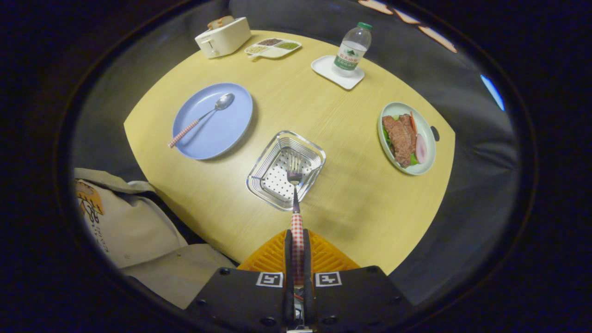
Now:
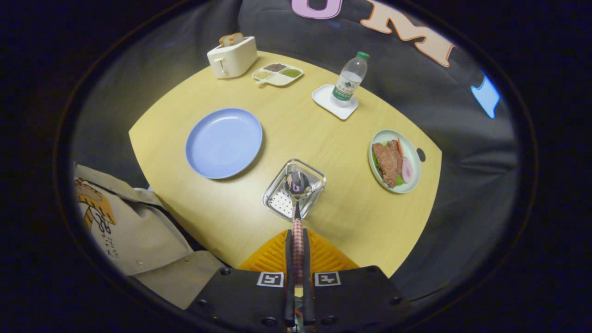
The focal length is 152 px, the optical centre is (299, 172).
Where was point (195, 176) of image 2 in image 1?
[185, 159]
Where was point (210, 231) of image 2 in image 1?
[201, 216]
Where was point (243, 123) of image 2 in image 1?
[233, 97]
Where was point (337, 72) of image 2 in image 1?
[338, 44]
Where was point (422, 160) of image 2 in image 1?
[437, 139]
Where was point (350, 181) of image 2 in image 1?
[356, 157]
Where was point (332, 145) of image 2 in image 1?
[335, 116]
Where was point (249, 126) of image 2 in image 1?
[240, 99]
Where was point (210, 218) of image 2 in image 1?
[201, 202]
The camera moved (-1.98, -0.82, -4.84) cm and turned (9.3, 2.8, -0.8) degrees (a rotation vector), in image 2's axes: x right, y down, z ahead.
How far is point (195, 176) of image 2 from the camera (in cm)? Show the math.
Same point in image 1: (185, 159)
Lens distortion: too large to triangulate
Depth by eye ≈ 32.2 cm
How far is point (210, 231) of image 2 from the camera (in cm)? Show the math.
Same point in image 1: (201, 216)
Lens distortion: too large to triangulate
Depth by eye ≈ 28.6 cm
